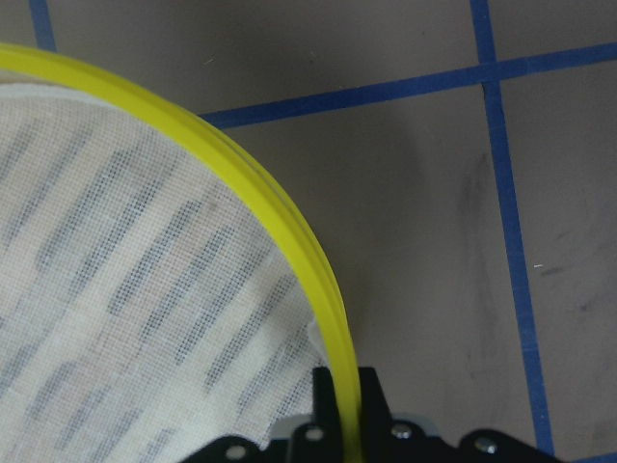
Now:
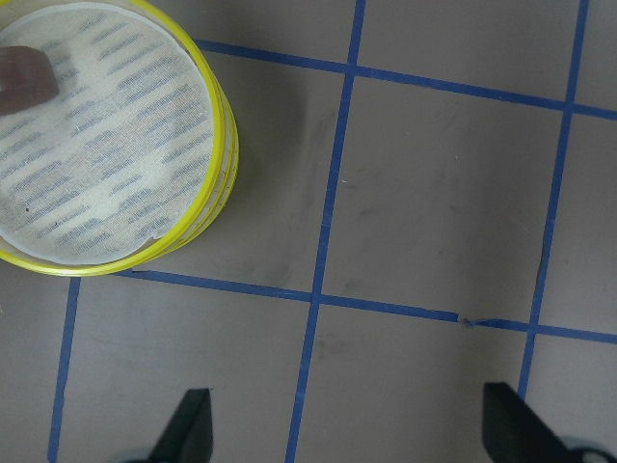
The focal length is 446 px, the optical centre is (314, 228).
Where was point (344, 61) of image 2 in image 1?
[474, 62]
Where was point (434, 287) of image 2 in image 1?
out of view
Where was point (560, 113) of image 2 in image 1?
out of view
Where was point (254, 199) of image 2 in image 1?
[396, 347]
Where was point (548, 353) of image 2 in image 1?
out of view
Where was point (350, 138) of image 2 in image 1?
[525, 189]
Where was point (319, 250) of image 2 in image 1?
[532, 393]
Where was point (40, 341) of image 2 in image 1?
out of view
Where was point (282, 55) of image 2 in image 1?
[366, 88]
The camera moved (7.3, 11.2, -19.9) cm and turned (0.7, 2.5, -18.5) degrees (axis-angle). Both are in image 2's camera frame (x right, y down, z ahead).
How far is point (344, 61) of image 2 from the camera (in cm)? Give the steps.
Match in image 1: (474, 62)
Lens distortion: small
With the camera's turn undone = (474, 62) rotated by (-0.7, -2.5, 18.5) degrees = (494, 126)
Parallax in x = 494 - 344 = 150 px
Pixels from centre = 494 - 314 = 180 px
Depth = (focal length × move right - pixels from centre × move ahead) / parallax = (446 × 7.3 - 180 × (-19.9)) / 150 = (3255.8 - (-3582)) / 150 = 6837.8 / 150 = 45.6 cm
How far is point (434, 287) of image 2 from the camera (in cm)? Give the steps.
Match in image 1: out of view, so can't triangulate
Depth ≈ 47.2 cm
